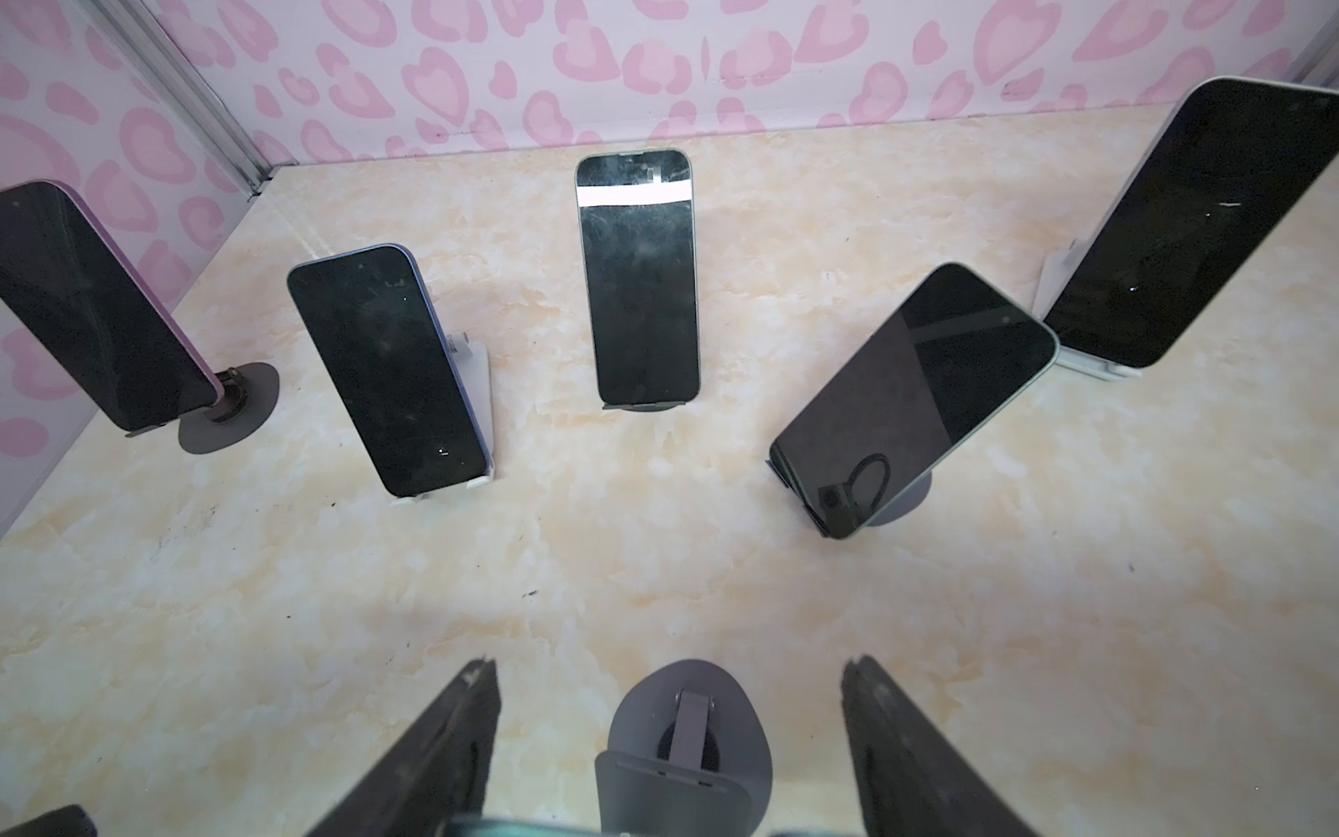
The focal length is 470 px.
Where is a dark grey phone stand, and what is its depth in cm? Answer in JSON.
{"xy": [676, 789], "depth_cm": 16.9}
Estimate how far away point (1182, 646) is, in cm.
24.9
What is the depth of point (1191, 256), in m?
0.274
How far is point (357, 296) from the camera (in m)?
0.273
